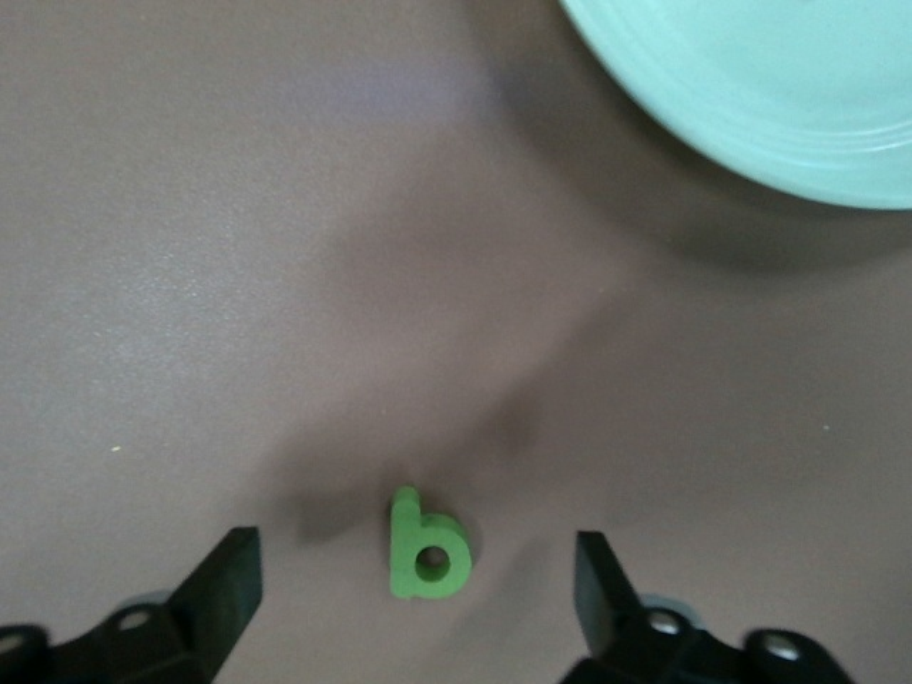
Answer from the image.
the 3d offset from hand to the blue plate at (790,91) in hand frame
(in centimetres) Answer in JSON. Count right and down and forward as positive.
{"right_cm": 10.0, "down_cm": -12.9, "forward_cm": -0.2}

